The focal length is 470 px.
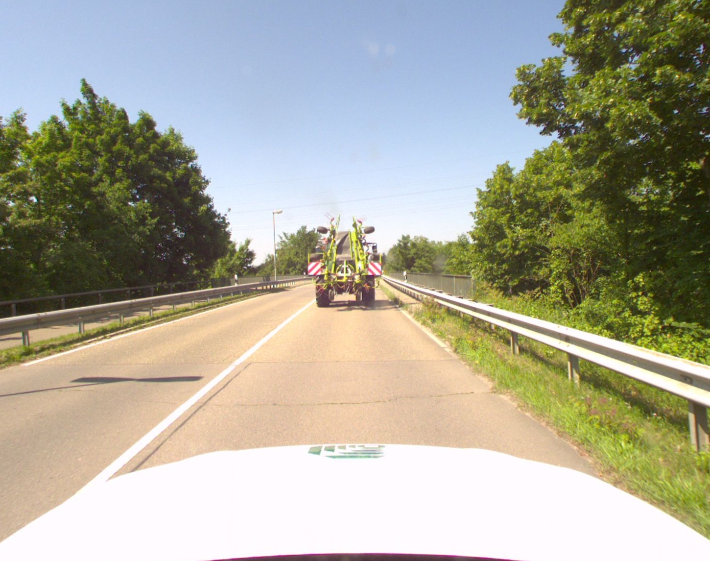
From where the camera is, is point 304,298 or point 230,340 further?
point 304,298

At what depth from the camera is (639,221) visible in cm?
1145

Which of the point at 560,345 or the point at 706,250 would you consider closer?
the point at 560,345

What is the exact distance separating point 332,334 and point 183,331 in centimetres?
376

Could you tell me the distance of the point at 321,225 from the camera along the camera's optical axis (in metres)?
16.8

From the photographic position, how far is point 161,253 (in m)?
28.2

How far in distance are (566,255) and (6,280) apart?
62.7 feet

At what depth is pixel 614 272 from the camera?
12987 mm

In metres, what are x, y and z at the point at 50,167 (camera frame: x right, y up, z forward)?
(-13.54, 4.95, 20.53)

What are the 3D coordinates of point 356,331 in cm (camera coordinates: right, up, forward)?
(2, -115, 1092)

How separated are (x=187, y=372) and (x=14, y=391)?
2086 millimetres

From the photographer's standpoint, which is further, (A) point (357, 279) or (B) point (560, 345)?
(A) point (357, 279)

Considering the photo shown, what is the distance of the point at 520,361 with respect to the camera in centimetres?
674

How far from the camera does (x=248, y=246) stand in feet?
174

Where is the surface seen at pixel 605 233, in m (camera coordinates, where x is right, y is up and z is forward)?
(7.42, 1.38, 14.29)

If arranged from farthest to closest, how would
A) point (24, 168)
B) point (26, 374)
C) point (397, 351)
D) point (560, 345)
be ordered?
point (24, 168), point (397, 351), point (26, 374), point (560, 345)

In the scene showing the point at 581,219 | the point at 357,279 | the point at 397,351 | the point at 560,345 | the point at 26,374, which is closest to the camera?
the point at 560,345

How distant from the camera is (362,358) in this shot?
758cm

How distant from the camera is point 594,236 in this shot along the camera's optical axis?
12.9 m

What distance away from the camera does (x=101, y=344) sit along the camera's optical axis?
953 cm

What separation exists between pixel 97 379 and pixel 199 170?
90.5ft

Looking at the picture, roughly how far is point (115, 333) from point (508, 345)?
8.80m

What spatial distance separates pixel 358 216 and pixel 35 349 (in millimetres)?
11012
